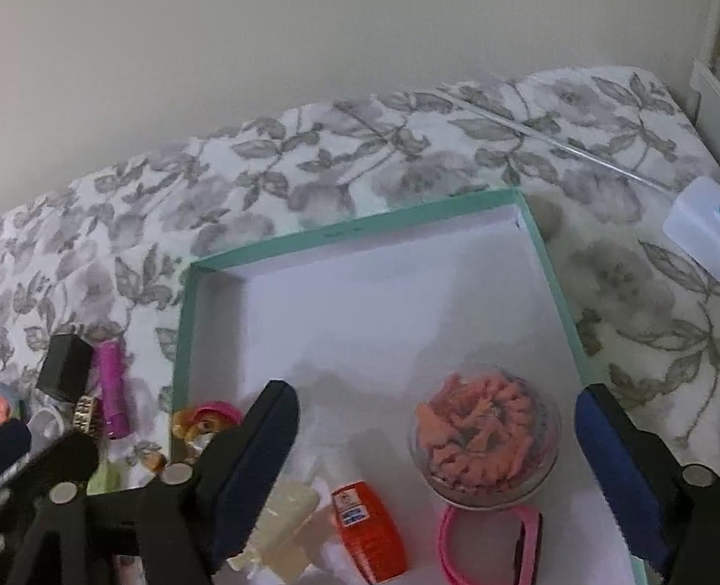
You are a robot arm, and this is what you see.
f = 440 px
* **deeper of the orange bottle at (369,534) and the spot at (362,344):** spot at (362,344)
* **the spot at (526,242) depth estimate (inches):** 10.1
* **distance to the spot at (270,72) minus distance to the teal-rimmed tray at (359,231) (inches):** 4.1
* **the spot at (583,82)/the pink wristband at (493,559) closer to camera:** pink wristband at (493,559)
* **the spot at (229,343) depth beyond the spot at (271,569) (inches):** 3.7
* **viewer distance to the spot at (276,33) (inches):** 13.7
